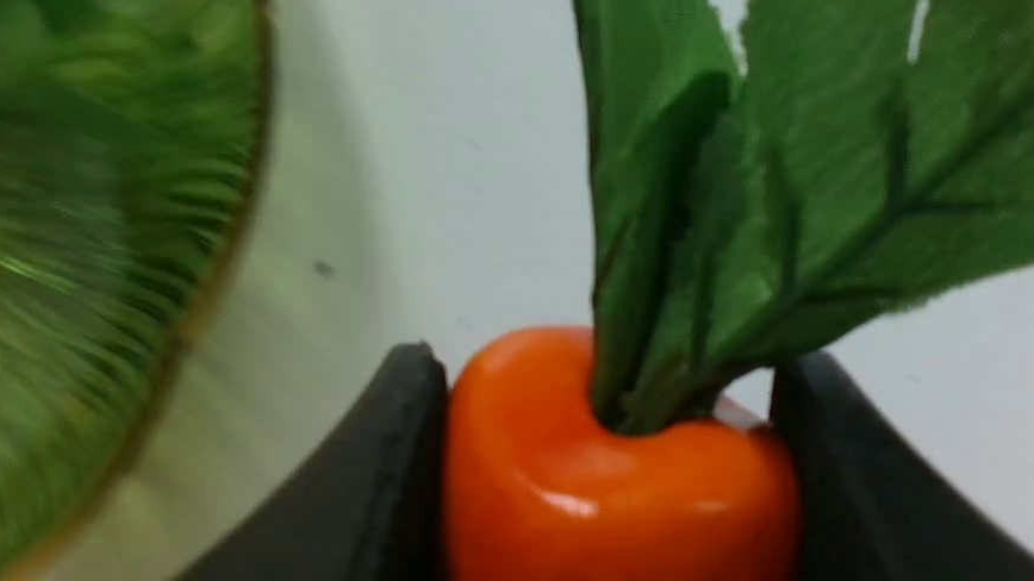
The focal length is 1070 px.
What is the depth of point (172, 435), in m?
0.212
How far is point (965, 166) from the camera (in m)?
0.075
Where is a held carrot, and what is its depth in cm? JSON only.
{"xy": [614, 510], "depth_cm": 8.4}
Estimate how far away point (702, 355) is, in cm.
8.7
